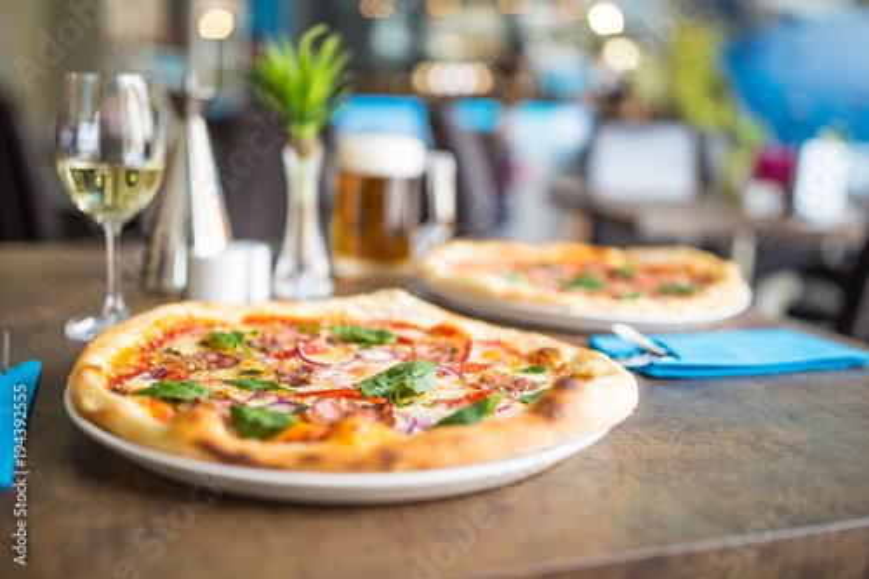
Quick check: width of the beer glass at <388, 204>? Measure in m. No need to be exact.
0.12

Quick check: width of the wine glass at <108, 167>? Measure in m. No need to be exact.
0.07

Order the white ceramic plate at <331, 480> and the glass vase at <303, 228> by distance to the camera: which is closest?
white ceramic plate

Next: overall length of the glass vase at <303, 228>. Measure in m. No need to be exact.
0.14

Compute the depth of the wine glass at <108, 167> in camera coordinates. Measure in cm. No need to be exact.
86

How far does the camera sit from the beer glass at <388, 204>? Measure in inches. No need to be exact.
46

